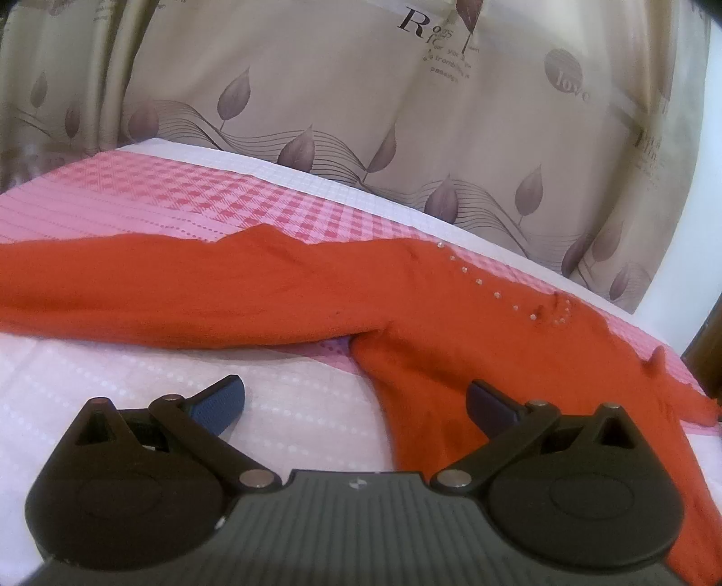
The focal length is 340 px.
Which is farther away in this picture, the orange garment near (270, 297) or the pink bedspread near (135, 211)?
The pink bedspread
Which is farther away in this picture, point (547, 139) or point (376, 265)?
Point (547, 139)
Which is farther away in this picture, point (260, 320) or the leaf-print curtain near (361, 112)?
The leaf-print curtain near (361, 112)
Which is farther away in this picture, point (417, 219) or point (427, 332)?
Point (417, 219)
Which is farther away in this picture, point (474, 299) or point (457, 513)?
Point (474, 299)
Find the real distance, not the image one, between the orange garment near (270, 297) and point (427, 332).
100 millimetres
